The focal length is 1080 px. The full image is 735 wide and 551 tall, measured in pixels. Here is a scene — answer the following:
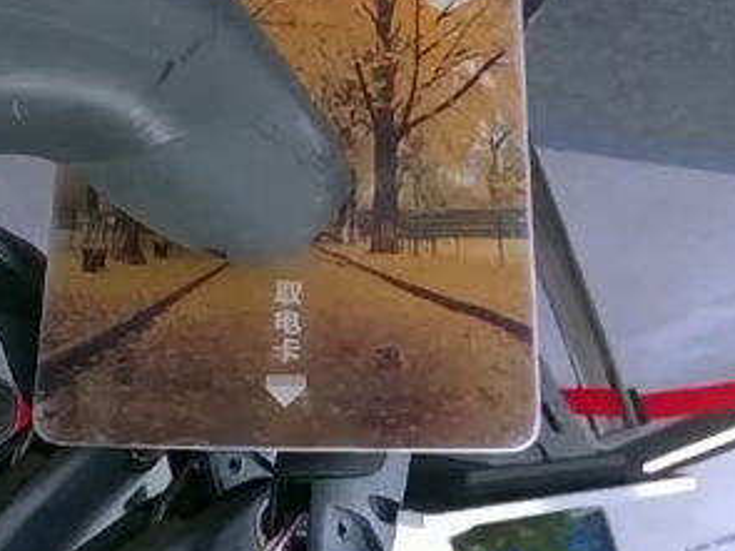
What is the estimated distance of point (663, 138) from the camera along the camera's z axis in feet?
10.26

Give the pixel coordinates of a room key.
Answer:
(407, 208)

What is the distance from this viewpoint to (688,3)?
8.182 feet

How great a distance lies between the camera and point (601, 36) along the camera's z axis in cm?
251.4

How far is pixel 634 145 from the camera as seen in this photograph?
10.210 ft

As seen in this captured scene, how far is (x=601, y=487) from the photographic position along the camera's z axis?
4.239 feet
